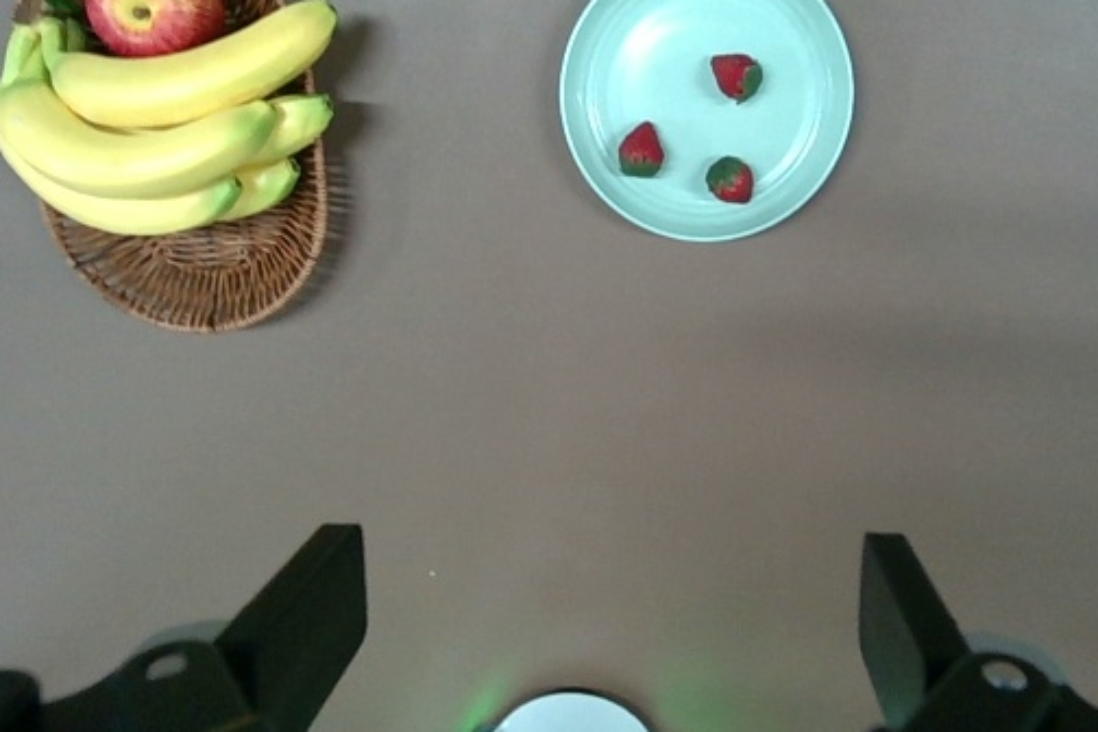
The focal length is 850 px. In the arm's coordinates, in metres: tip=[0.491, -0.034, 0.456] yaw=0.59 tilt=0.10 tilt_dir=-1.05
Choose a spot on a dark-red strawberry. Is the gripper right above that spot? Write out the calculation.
Dark-red strawberry: at (643, 155)
Going straight down, the gripper lands at: (656, 232)
Gap right in the picture ≈ -0.007 m
Gap up in the picture ≈ 0.054 m
Picture right, in the arm's axes = (cos(yaw), sin(yaw)) = (cos(0.59), sin(0.59)) = (0.831, 0.556)
Picture up, in the arm's axes = (-sin(yaw), cos(yaw)) = (-0.556, 0.831)
Move = gap right × picture right + gap up × picture up = -0.007 × (0.831, 0.556) + 0.054 × (-0.556, 0.831) = (-0.036, 0.041) m
New position = tip + move = (0.491, -0.034) + (-0.036, 0.041) = (0.455, 0.007) m
Distance to move = √((-0.036)² + 0.041²) = 0.055 m
Lined up (within 0.02 m)? 0.055 ≥ 0.02, so no
